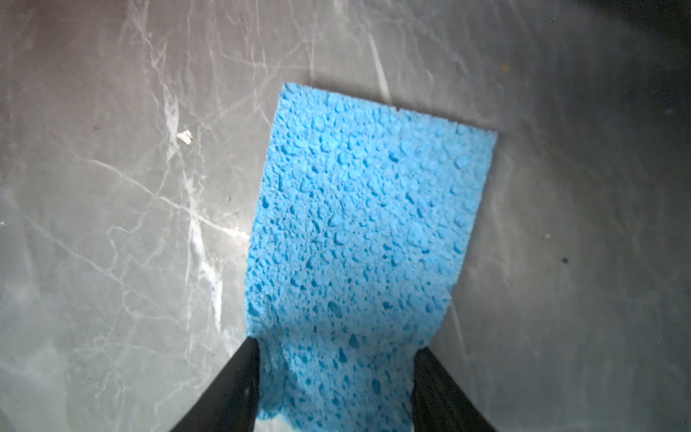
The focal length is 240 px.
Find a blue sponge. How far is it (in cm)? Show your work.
Position in the image: (373, 182)
Edge pixels: (251, 245), (449, 292)
Apparent span = sqrt((449 - 251)**2 + (292 - 245)**2) = 204 px
Actual span ~ 7.2 cm
Distance from the camera = focal length * actual span / apparent span = 240 * 7.2 / 204 = 8.5 cm
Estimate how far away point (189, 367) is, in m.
0.118
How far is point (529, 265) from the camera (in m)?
0.089
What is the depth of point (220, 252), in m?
0.112
